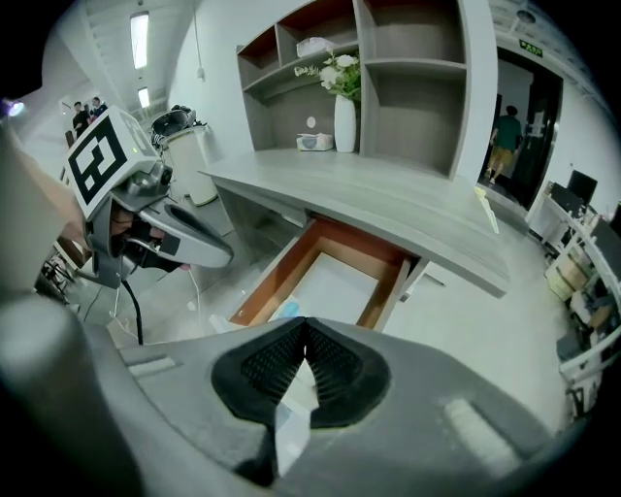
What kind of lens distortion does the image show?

Strong fisheye curving, with dark corners

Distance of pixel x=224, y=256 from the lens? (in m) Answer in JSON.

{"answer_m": 0.142}

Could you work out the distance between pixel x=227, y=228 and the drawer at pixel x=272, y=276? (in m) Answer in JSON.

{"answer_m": 0.881}

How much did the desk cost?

The photo doesn't show the desk's price, so I can't tell.

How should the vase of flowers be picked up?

Gently, keeping it upright

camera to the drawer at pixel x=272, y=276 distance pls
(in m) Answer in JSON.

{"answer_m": 0.239}

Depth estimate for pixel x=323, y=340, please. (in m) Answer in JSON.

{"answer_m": 0.084}

